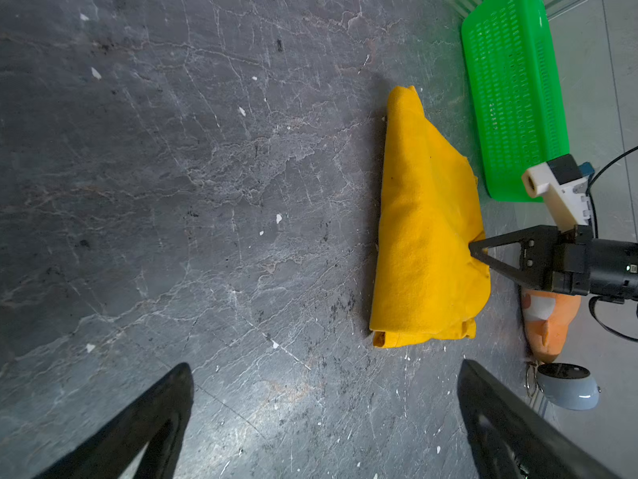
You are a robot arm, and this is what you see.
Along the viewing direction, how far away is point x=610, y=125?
49.4cm
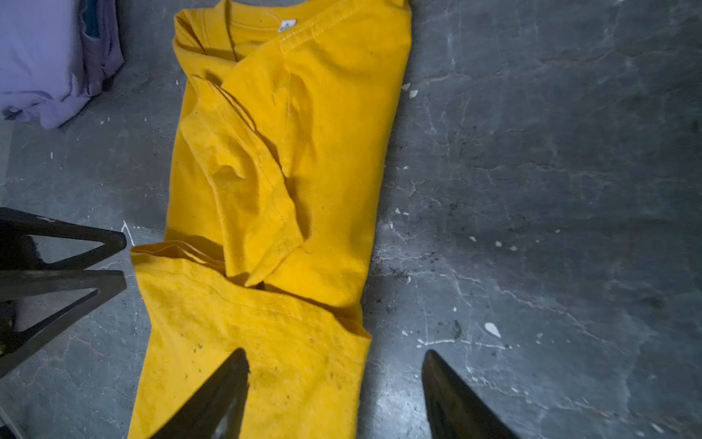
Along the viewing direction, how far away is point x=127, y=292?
27.2cm
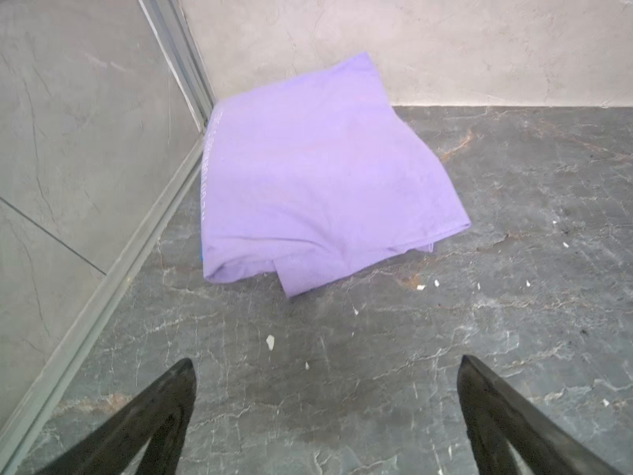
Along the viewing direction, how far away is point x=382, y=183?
23.4cm
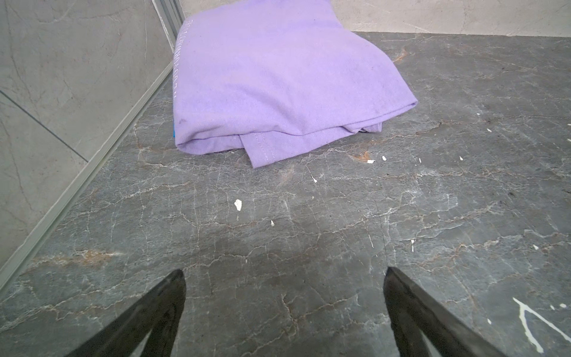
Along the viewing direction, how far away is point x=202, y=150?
18.7cm
